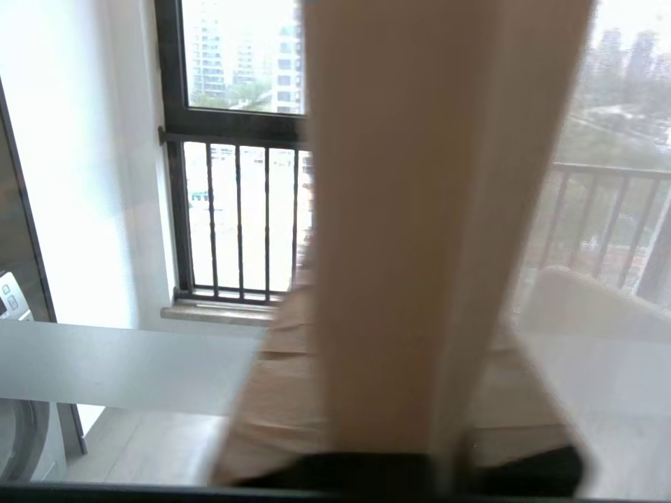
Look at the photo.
point (239, 103) distance to camera:
6 ft
point (26, 131) distance to camera:
4 ft
point (205, 290) distance to camera:
7 ft
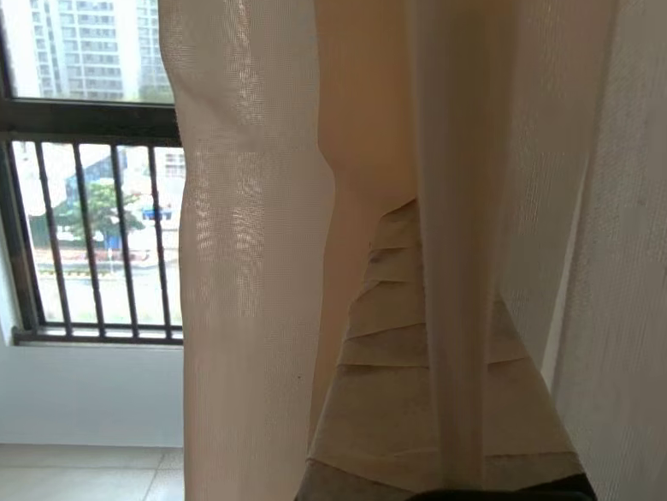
point (107, 498) distance to camera:
5 ft
point (18, 299) distance to camera:
7 ft
point (47, 190) distance to camera:
6 ft
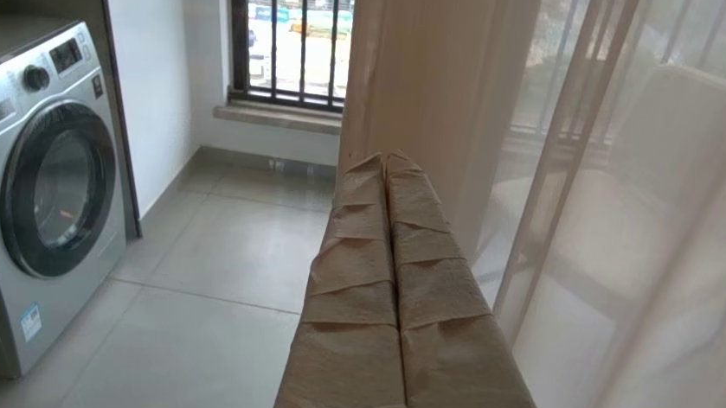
point (51, 189) distance to camera:
5 ft
point (231, 219) distance to camera:
7 ft
point (48, 69) distance to camera:
4 ft
